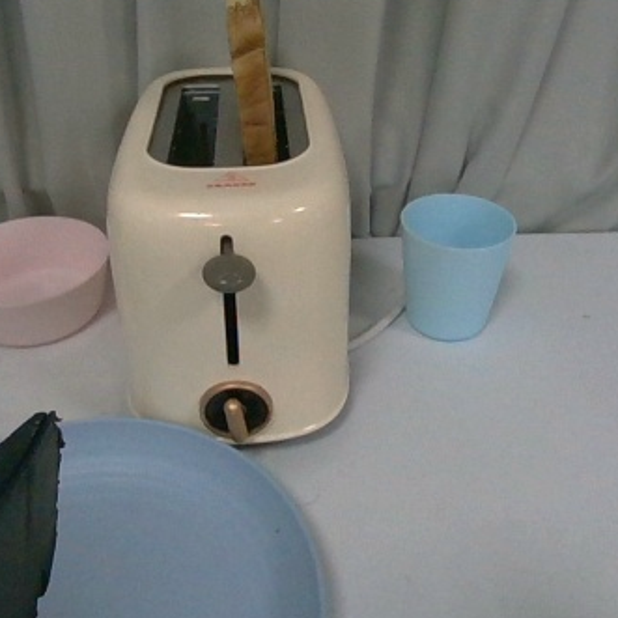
In the picture from the camera on the wrist, what's the up/down difference between the blue plate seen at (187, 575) and the gripper's direction line (centimetres)?
25.0 centimeters down
Lateral shift needed to align the end effector with the blue plate (centimetres)?
5.1 centimeters to the left
Robot self-check: advance 20 centimeters in gripper direction; still short of the cup? (Y/N)
Y
Is the cup to your left, gripper-wise? (Y/N)
N
